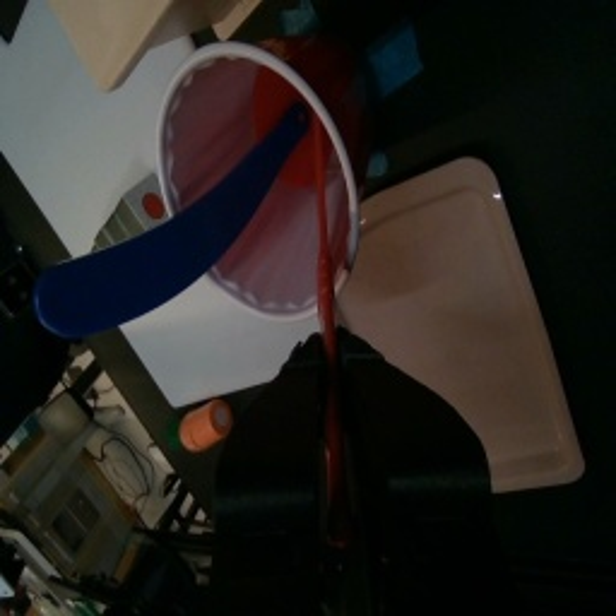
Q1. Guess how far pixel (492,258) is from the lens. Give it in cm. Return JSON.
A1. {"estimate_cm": 24.6}

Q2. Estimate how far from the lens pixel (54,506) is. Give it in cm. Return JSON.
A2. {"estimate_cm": 181.6}

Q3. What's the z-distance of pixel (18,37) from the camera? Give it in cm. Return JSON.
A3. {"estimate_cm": 32.6}

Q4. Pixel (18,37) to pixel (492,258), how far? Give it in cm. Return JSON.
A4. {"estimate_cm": 41.2}

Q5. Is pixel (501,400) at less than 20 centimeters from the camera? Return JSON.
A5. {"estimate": false}

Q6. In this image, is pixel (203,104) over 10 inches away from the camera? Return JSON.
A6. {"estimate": false}

